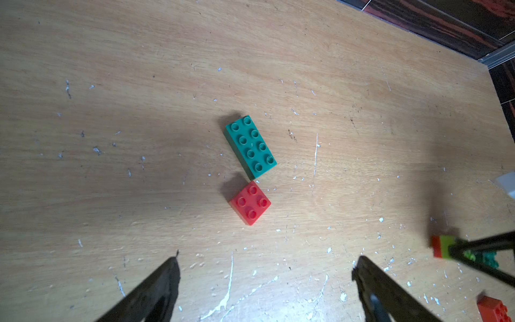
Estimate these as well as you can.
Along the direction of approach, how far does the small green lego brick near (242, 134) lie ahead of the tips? ~13.4 centimeters
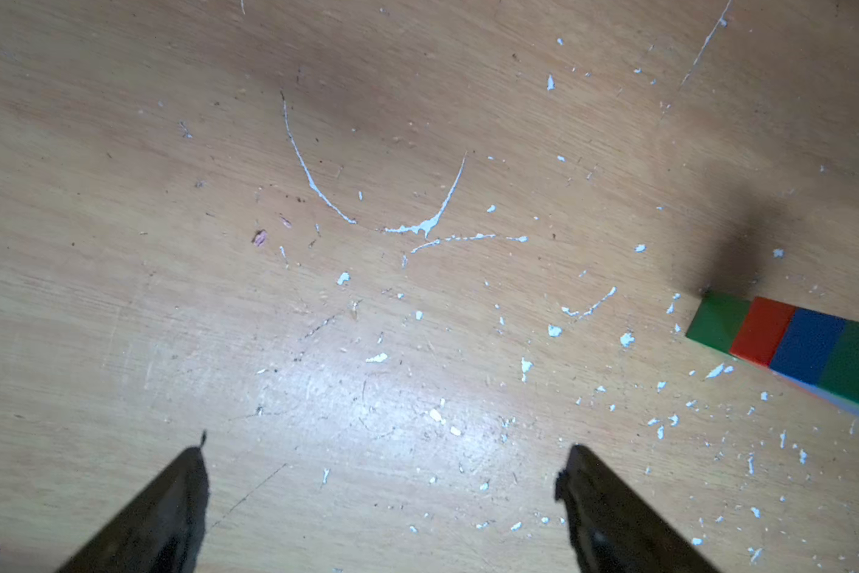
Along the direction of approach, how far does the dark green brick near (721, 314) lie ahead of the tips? ~13.4 centimeters
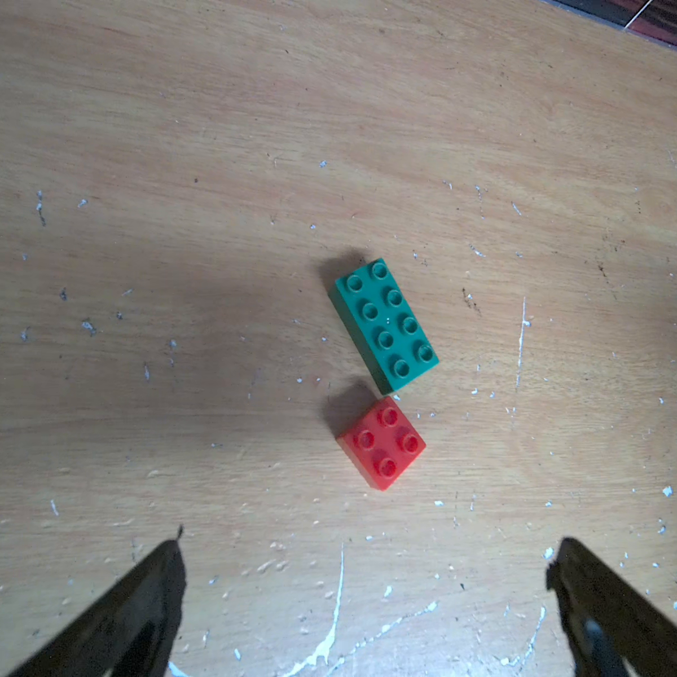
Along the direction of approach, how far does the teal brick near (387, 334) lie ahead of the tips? ~12.1 centimeters
